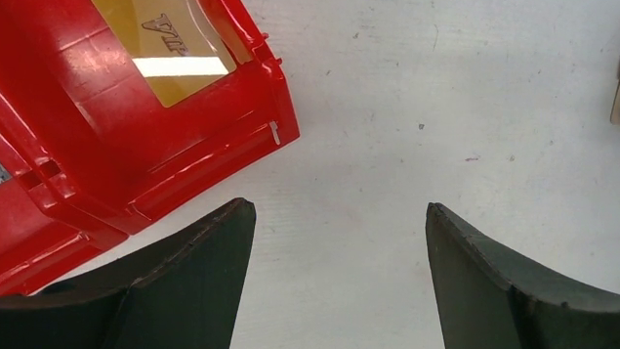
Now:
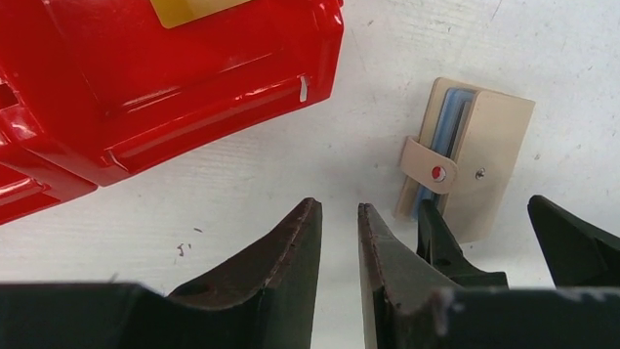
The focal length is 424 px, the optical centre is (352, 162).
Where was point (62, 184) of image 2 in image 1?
[102, 235]
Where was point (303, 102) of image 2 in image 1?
[278, 143]
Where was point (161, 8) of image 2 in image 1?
[160, 93]
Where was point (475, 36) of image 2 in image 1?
[422, 66]
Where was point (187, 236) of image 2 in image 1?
hidden
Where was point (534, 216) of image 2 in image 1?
moved
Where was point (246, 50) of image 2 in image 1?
[231, 113]
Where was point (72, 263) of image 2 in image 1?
hidden
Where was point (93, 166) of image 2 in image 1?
[122, 217]
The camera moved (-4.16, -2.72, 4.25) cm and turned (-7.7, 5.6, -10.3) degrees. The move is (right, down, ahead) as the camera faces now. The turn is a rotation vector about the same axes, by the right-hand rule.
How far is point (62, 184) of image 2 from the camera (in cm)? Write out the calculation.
Match in image 1: (102, 235)
Lens distortion: small
Without the rotation = (102, 235) rotated by (7.7, -5.6, 10.3) degrees = (40, 128)
Parallax in y = 128 - 184 = -56 px
Pixels from centre = 128 - 162 = -34 px
Depth = (focal length × move down - pixels from centre × move ahead) / parallax = (424 × (-2.72) - (-34) × 4.25) / (-56) = (-1153.28 - (-144.5)) / (-56) = -1008.78 / (-56) = 18.0 cm
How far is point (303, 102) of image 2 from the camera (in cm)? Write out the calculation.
Match in image 1: (278, 143)
Lens distortion: small
Without the rotation = (278, 143) rotated by (7.7, -5.6, 10.3) degrees = (243, 67)
Parallax in x = 243 - 303 = -60 px
Pixels from centre = 243 - 352 = -109 px
Depth = (focal length × move right - pixels from centre × move ahead) / parallax = (424 × (-4.16) - (-109) × 4.25) / (-60) = (-1763.84 - (-463.25)) / (-60) = -1300.59 / (-60) = 21.7 cm
